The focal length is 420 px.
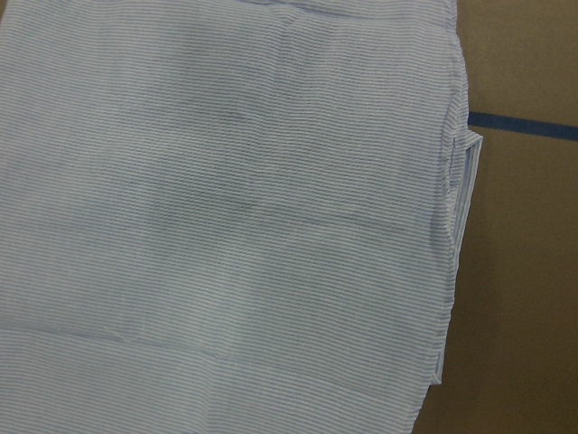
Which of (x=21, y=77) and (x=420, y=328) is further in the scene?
(x=21, y=77)

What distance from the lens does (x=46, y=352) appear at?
0.943ft

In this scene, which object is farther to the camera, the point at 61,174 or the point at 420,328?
the point at 61,174

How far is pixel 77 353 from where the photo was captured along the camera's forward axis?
284 millimetres

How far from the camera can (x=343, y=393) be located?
10.08 inches

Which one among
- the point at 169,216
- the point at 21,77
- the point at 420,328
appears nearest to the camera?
the point at 420,328

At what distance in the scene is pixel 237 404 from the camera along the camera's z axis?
264 mm

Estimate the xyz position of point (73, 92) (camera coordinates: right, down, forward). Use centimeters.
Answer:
(-15.9, -9.0, 30.7)

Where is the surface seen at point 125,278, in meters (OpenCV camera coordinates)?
(-0.111, 0.043, 0.281)

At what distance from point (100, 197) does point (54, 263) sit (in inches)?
2.20

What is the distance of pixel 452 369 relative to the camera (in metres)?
0.268

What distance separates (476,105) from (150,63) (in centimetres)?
23.2

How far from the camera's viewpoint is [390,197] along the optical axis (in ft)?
0.882

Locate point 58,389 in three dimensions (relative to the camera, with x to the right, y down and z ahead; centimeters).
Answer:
(-15.7, 11.8, 28.2)

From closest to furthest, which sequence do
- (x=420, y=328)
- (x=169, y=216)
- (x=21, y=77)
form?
(x=420, y=328)
(x=169, y=216)
(x=21, y=77)

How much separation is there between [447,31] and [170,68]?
0.194 metres

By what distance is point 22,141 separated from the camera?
30.5cm

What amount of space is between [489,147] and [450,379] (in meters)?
0.155

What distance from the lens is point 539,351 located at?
264 millimetres

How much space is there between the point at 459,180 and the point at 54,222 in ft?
0.909

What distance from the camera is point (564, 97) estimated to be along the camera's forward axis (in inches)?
11.13

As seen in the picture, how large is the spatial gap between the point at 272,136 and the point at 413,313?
146 millimetres

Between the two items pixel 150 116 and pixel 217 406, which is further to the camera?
pixel 150 116
